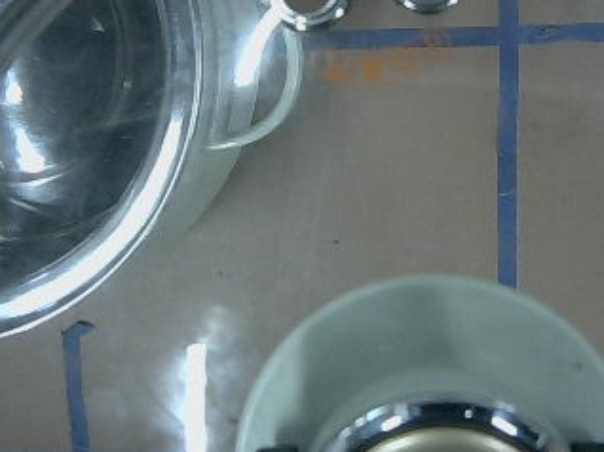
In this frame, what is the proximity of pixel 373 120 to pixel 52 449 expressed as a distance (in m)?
0.268

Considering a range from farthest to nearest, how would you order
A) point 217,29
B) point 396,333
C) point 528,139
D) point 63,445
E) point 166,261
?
point 63,445
point 166,261
point 528,139
point 217,29
point 396,333

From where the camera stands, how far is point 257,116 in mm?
434

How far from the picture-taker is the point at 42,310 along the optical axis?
0.364 meters

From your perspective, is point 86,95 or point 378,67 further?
point 378,67

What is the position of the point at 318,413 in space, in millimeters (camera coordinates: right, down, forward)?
(3, 32, 155)

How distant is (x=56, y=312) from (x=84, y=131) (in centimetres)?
7.5

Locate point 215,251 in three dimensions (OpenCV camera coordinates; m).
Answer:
(-0.047, 0.014, 0.491)

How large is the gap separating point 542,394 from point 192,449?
1.300 feet

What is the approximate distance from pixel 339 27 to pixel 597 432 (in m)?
0.334

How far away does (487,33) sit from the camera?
447 millimetres

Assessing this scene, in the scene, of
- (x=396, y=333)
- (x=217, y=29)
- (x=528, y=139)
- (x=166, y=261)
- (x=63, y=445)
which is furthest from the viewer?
(x=63, y=445)

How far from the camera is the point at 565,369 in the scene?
0.496 feet

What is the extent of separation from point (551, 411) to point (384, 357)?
0.030 meters

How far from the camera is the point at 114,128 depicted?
1.219 ft

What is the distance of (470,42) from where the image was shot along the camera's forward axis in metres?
0.449

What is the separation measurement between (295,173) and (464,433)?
1.153 ft

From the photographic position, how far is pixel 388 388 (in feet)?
0.472

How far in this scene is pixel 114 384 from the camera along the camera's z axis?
51.7 cm

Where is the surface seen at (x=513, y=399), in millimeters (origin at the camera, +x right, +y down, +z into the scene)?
(36, 29, 148)

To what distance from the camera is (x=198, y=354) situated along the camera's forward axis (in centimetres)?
50.6

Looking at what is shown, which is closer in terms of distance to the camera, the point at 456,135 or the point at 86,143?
the point at 86,143

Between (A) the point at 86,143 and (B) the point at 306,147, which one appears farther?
(B) the point at 306,147
